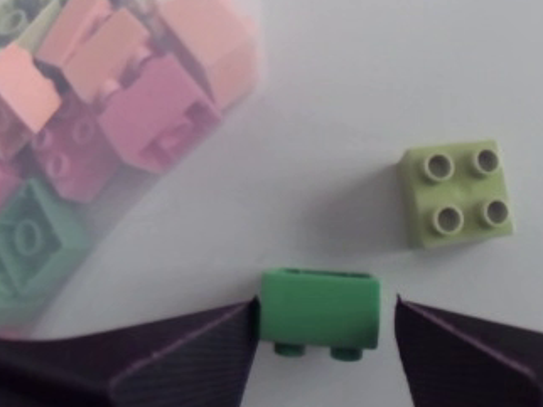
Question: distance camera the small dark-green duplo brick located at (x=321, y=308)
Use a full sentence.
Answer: The scene depth at the small dark-green duplo brick located at (x=321, y=308) is 9.6 centimeters.

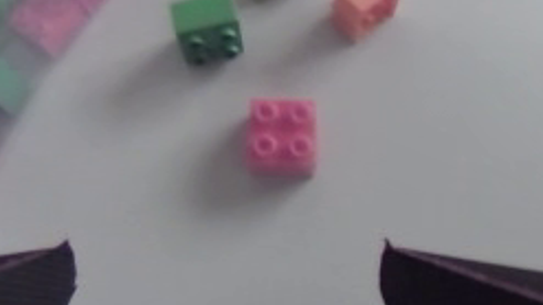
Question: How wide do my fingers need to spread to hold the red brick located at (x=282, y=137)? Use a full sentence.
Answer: For the red brick located at (x=282, y=137), the width is 3.2 centimeters.

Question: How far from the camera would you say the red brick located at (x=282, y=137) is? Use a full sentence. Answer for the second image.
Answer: From the look of it, the red brick located at (x=282, y=137) is 22.5 centimeters from the camera.

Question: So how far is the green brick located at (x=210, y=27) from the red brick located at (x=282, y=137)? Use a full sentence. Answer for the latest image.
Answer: The green brick located at (x=210, y=27) and the red brick located at (x=282, y=137) sit about 6.3 centimeters from each other.

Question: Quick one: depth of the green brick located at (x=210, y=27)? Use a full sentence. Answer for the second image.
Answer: The distance between the lens and the green brick located at (x=210, y=27) is 23.6 centimeters.

